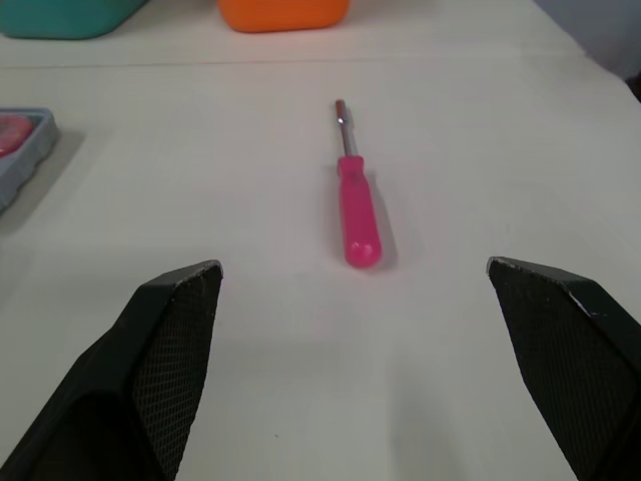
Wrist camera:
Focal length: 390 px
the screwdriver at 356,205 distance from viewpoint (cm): 22.1
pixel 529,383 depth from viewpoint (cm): 8.4
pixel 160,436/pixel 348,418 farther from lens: pixel 348,418
